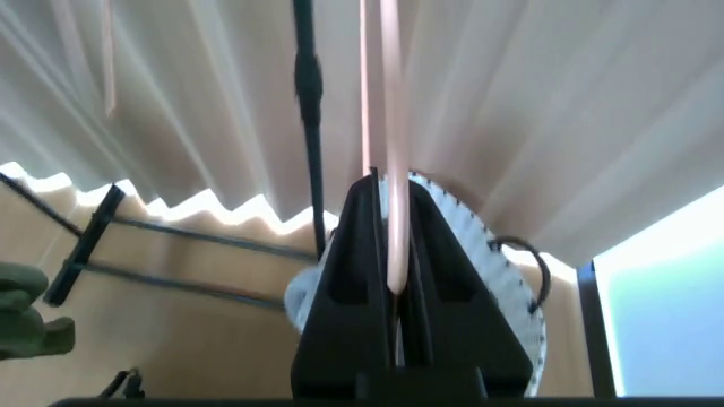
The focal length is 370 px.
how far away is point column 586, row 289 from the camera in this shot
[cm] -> 105.7 cm
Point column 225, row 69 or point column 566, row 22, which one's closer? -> point column 566, row 22
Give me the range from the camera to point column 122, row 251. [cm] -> 103.9 cm
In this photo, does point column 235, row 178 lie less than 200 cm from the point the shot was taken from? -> yes
